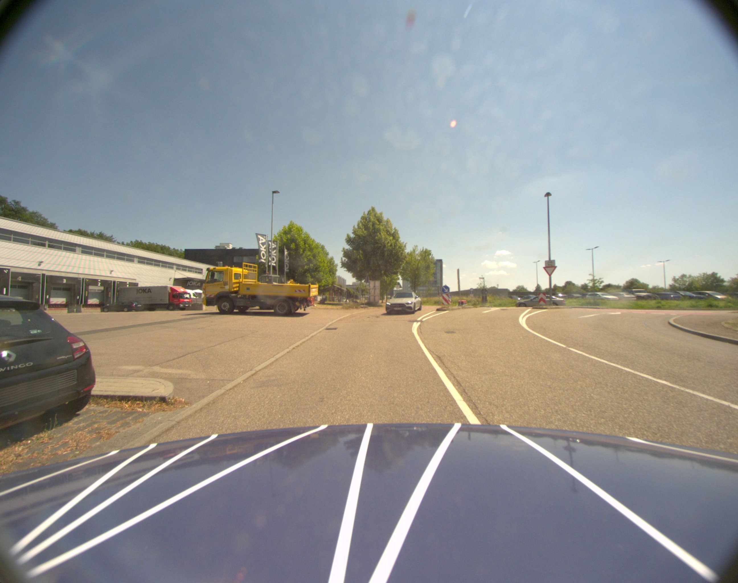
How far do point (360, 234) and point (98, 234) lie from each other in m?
91.6

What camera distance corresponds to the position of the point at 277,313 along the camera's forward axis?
14817 mm

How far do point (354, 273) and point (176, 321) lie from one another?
61.5 ft

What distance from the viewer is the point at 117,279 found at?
3745 cm

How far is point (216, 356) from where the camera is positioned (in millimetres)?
6660

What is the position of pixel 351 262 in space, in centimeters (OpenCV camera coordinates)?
(-200, -330, 2717)

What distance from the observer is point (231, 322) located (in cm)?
1225

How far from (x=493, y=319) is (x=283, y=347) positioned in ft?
33.2

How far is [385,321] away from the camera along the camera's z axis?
544 inches

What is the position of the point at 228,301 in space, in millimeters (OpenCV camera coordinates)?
(-8120, 386, 14806)

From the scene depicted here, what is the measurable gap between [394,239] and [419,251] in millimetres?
17283

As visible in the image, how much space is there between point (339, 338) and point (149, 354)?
5290mm

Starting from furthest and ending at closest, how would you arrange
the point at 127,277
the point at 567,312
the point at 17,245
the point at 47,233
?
the point at 127,277, the point at 47,233, the point at 17,245, the point at 567,312

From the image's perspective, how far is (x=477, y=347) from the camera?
7.30 metres

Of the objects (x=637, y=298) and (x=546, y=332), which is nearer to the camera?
(x=546, y=332)

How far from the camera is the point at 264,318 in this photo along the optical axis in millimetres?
14473

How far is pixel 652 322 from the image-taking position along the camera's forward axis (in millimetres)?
11495

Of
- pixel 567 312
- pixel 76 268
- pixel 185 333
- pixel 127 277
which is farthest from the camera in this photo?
pixel 127 277

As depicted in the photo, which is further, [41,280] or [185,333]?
[41,280]

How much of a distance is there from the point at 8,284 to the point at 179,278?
24.6m

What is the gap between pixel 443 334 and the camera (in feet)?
31.5

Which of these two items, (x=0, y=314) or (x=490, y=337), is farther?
(x=490, y=337)

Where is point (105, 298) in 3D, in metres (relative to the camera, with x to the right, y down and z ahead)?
(-36.73, 0.54, 35.94)
